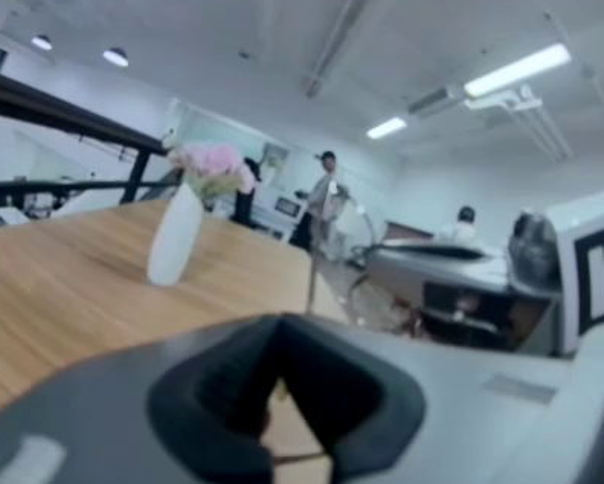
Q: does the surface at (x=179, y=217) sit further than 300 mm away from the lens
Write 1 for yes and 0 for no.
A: 1
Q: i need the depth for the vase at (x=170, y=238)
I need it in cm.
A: around 37.5 cm
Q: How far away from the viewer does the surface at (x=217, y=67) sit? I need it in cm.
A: around 388.9 cm
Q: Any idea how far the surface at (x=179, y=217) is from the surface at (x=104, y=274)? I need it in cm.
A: around 17.2 cm
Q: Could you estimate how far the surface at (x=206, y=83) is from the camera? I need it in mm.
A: around 3950 mm
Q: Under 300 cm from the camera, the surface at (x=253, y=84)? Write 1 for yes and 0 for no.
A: 0
